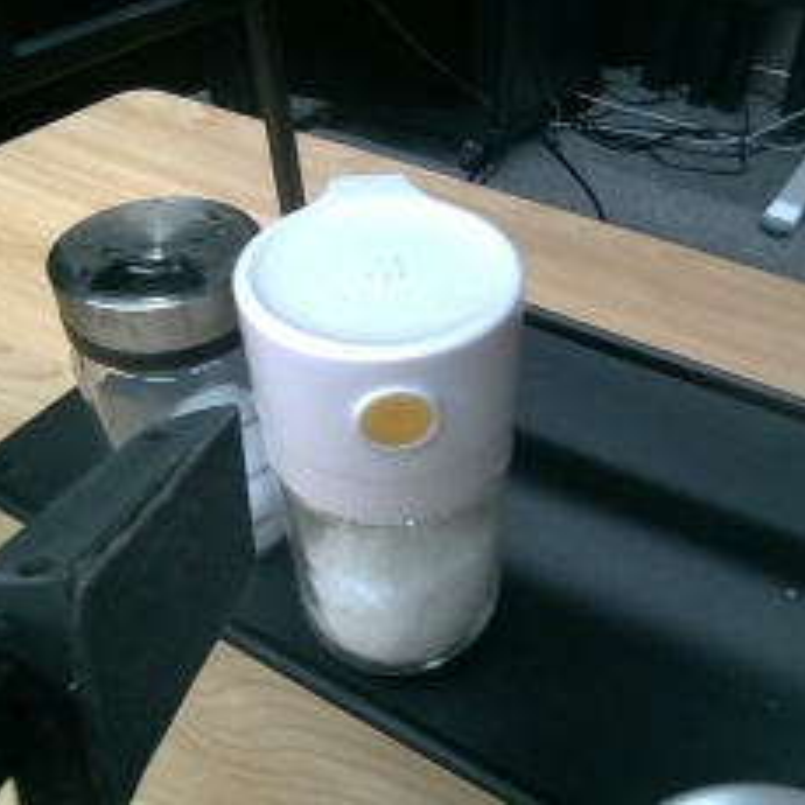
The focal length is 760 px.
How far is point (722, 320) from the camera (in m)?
0.38
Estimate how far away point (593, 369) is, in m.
0.33
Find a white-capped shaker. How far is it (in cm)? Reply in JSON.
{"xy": [379, 425], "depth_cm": 14.7}
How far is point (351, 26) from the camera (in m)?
1.73
